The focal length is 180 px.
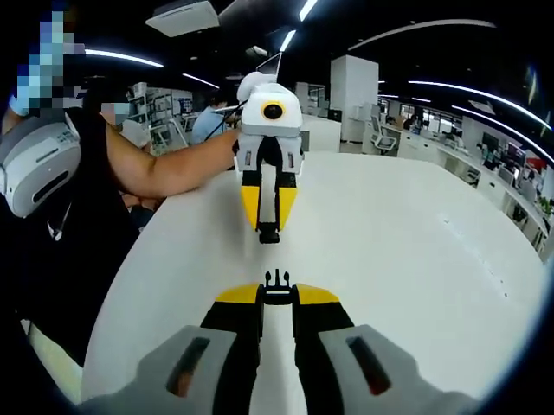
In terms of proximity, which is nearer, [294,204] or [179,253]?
[179,253]

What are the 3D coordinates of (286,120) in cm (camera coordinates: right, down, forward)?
(1.3, -10.8, 21.0)

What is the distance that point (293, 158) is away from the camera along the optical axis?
0.229 meters

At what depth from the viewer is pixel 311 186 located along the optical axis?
15.83 inches

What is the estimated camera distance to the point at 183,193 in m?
0.382

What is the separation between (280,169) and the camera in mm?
225

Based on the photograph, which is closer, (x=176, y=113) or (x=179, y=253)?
(x=179, y=253)

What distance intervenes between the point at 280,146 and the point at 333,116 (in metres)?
5.025

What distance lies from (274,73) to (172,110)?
18.795 ft

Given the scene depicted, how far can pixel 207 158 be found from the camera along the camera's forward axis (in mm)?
336

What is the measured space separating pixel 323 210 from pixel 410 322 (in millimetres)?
232

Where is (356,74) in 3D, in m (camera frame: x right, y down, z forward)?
(2.049, -3.399, 3.437)

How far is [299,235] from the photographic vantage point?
0.851ft

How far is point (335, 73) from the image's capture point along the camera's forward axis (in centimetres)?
393.1

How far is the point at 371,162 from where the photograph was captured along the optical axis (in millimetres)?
579

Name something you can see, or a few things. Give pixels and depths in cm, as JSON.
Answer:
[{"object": "white table", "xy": [415, 260], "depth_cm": 19.8}, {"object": "office", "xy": [415, 130], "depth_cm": 266.1}]

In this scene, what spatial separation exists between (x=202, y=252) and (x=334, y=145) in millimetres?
2106

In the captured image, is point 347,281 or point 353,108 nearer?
point 347,281
